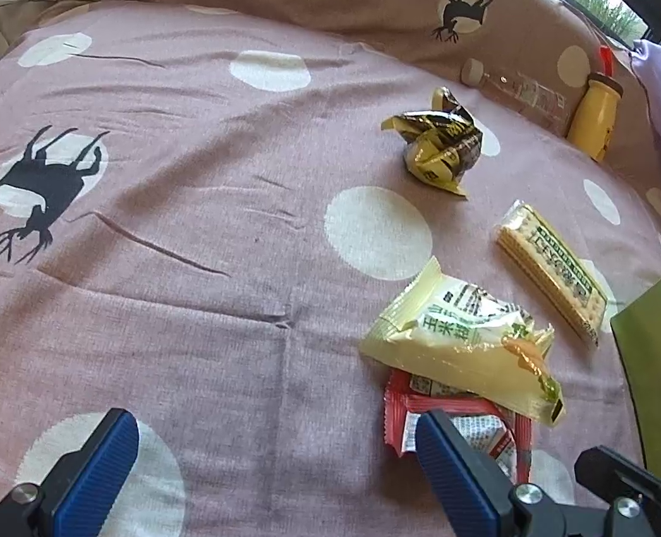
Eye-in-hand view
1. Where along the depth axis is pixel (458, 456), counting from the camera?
Approx. 8.9 cm.
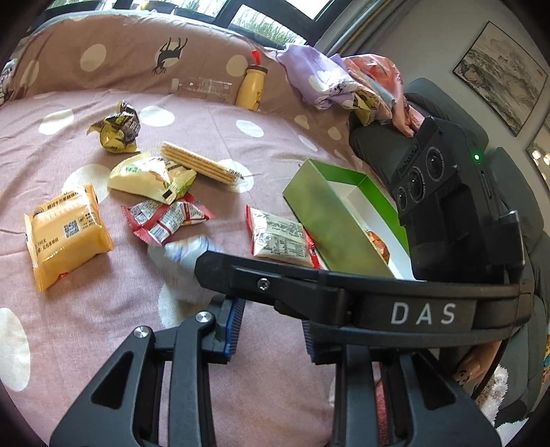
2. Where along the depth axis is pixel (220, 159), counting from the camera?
Approx. 30.5 cm.
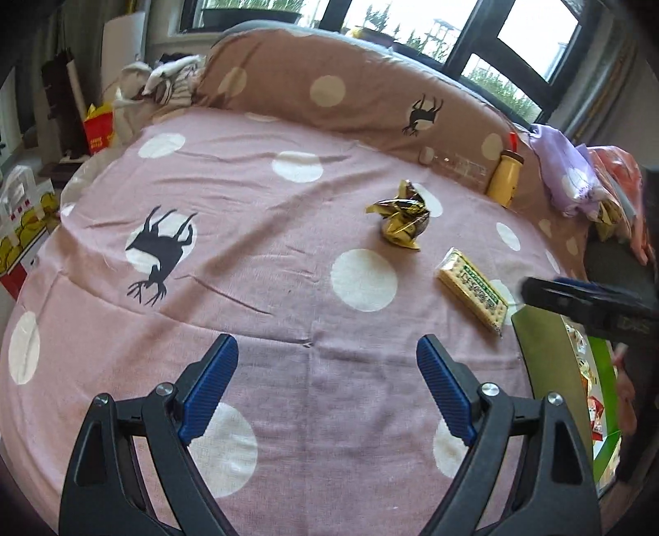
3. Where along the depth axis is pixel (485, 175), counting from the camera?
Approx. 47.4 cm.
